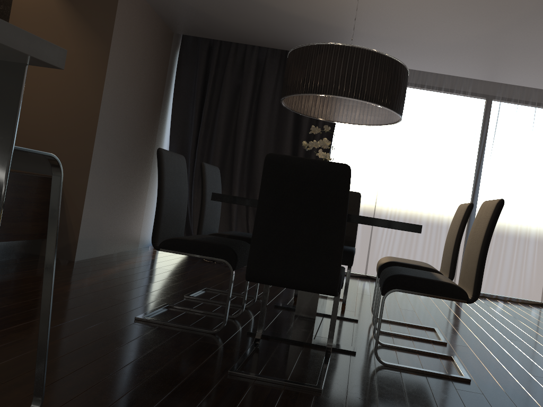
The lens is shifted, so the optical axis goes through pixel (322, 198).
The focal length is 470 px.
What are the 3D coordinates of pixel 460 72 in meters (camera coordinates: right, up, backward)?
(1.53, 1.40, -5.18)

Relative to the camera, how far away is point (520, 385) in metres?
2.48

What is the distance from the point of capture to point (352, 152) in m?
5.80

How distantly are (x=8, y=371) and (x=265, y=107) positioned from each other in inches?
167

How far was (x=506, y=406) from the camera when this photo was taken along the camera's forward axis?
6.99 feet

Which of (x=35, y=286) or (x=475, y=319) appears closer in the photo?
(x=35, y=286)

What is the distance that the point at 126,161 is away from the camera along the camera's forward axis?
465 centimetres

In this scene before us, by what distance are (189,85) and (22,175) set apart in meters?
2.51

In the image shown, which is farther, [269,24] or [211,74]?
[211,74]

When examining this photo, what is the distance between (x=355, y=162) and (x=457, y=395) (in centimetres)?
384

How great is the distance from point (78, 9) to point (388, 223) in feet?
11.5

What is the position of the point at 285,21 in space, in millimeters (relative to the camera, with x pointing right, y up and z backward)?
(-359, 1712, -4513)

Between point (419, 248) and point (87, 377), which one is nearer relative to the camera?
point (87, 377)

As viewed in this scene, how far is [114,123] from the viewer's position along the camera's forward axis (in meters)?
4.28

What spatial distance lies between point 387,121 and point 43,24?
318 centimetres

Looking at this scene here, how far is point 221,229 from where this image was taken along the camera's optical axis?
5453mm

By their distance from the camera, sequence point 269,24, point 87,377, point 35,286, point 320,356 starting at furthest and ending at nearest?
1. point 269,24
2. point 35,286
3. point 320,356
4. point 87,377

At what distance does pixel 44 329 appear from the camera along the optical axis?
140 centimetres

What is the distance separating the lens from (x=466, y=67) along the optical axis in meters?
4.99

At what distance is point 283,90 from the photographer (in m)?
2.93

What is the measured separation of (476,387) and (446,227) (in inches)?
138

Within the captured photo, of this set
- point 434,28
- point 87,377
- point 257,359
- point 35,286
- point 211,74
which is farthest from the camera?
point 211,74

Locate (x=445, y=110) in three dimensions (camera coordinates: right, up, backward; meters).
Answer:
(1.51, 1.09, -5.74)
